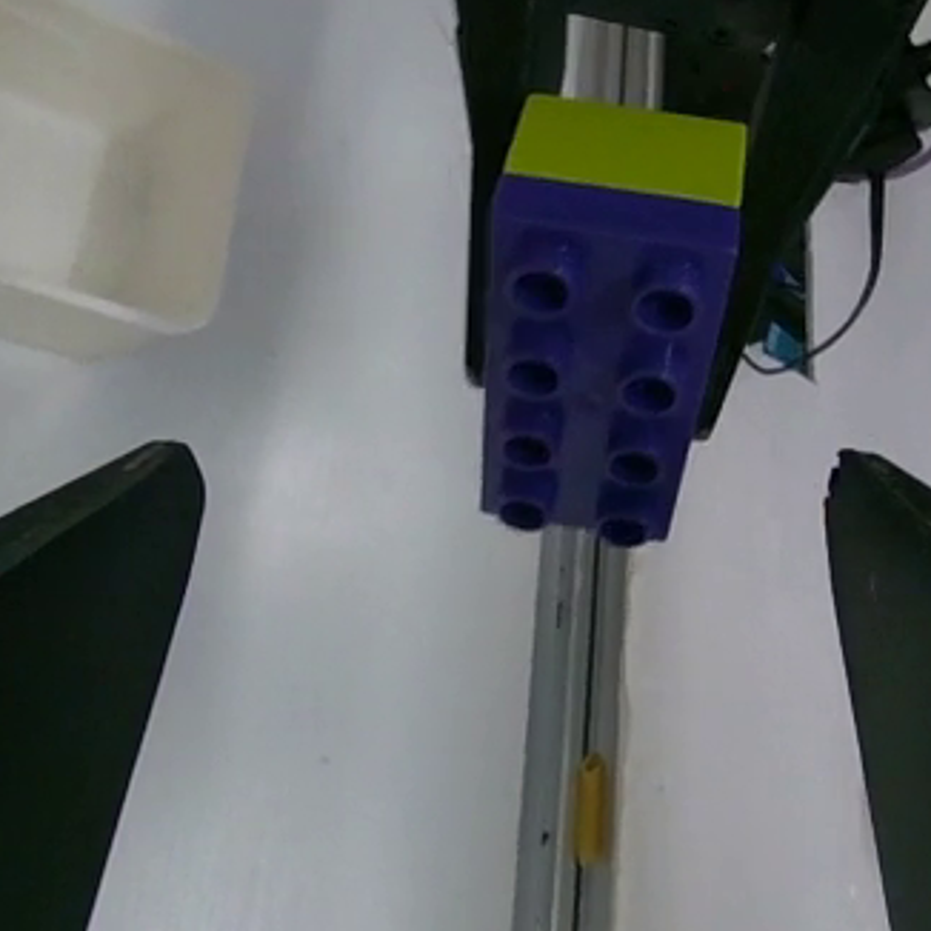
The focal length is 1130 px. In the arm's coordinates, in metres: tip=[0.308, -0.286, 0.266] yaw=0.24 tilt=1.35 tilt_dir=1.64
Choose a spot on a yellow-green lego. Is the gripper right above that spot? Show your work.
Yellow-green lego: pixel (569, 141)
Where the gripper would land: (32, 673)
Gap right in the picture: about 0.001 m
Gap up in the picture: about 0.045 m
Picture right, in the arm's axes = (cos(yaw), sin(yaw)) = (cos(0.24), sin(0.24)) = (0.971, 0.238)
Picture up, in the arm's axes = (-sin(yaw), cos(yaw)) = (-0.238, 0.971)
Move = gap right * picture right + gap up * picture up = 0.001 * (0.971, 0.238) + 0.045 * (-0.238, 0.971) = (-0.010, 0.044) m
New position = tip + move = (0.308, -0.286) + (-0.010, 0.044) = (0.298, -0.242) m
Length of the move = sqrt((-0.010)^2 + 0.044^2) = 0.045 m
Lined up (within 0.02 m)? 0.045 >= 0.02, so no
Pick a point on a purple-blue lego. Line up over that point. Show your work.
Purple-blue lego: pixel (606, 278)
Where the gripper would land: (32, 673)
Gap right in the picture: about 0.005 m
Gap up in the picture: about 0.024 m
Picture right, in the arm's axes = (cos(yaw), sin(yaw)) = (cos(0.24), sin(0.24)) = (0.971, 0.238)
Picture up, in the arm's axes = (-sin(yaw), cos(yaw)) = (-0.238, 0.971)
Move = gap right * picture right + gap up * picture up = 0.005 * (0.971, 0.238) + 0.024 * (-0.238, 0.971) = (-0.001, 0.024) m
New position = tip + move = (0.308, -0.286) + (-0.001, 0.024) = (0.307, -0.262) m
Length of the move = sqrt((-0.001)^2 + 0.024^2) = 0.024 m
Lined up to begin with (within 0.02 m)? 0.024 >= 0.02, so no
